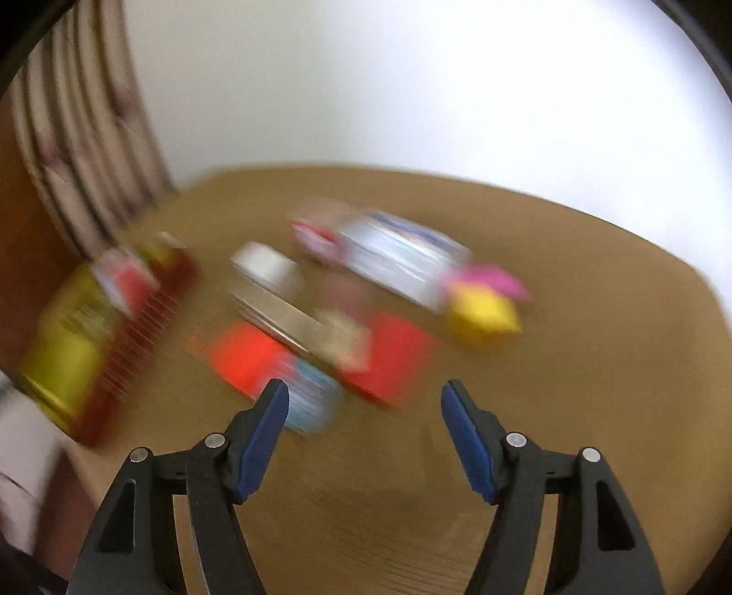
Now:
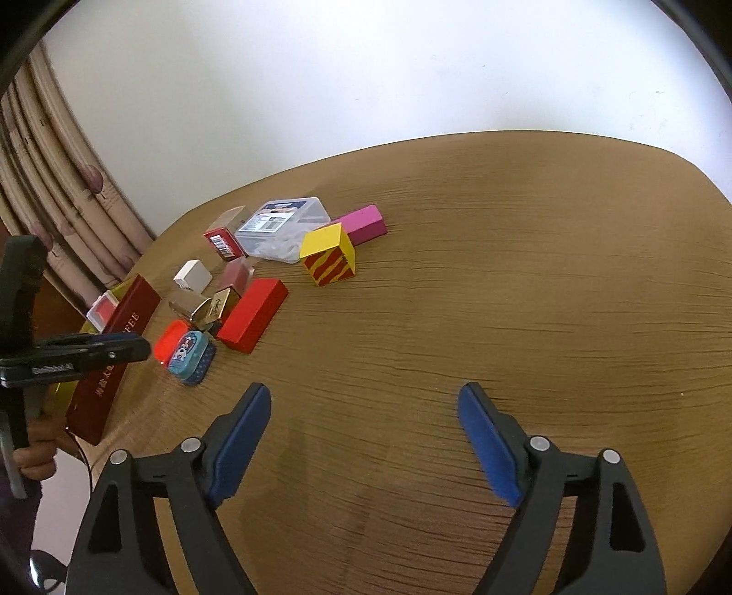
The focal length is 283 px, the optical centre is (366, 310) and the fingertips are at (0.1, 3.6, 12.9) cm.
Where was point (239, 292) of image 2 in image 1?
[364, 325]
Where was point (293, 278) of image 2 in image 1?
[425, 323]
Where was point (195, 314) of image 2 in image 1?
[303, 338]
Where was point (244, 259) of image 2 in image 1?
[349, 275]
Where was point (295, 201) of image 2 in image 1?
[421, 230]
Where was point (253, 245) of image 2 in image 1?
[371, 266]
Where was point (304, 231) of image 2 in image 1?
[440, 274]
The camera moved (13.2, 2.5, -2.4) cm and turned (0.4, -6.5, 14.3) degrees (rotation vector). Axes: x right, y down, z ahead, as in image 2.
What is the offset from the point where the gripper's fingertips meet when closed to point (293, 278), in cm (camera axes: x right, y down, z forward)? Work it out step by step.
In image 1: (425, 323)
Lens distortion: small
Corrected for the turn = (425, 323) rotated by (-0.4, 6.5, -14.3) degrees = (461, 306)
Disparity in x = 461 - 293 = 168 px
Pixels from centre = 461 - 366 = 95 px
Depth = (focal length * move right - pixels from centre * move ahead) / disparity = (283 * 13.2 - 95 * (-2.4)) / 168 = (3735.6 - (-228)) / 168 = 3963.6 / 168 = 23.6 cm
Right of the camera ~ -6.2 cm
Down from the camera ~ -2.8 cm
Offset = (right, down, depth) - fingertips = (-6.2, -2.8, 23.6) - (0.1, 3.6, 12.9) = (-6.3, -6.4, 10.7) cm
Between the fingers? no
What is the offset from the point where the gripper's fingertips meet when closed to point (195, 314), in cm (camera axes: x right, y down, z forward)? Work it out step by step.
In image 1: (303, 338)
Lens distortion: too large to triangulate
Depth ~ 21.6 cm
Right of the camera ~ -15.0 cm
Down from the camera ~ 0.3 cm
Offset = (right, down, depth) - fingertips = (-15.0, 0.3, 21.6) - (0.1, 3.6, 12.9) = (-15.1, -3.3, 8.7) cm
Between the fingers? no
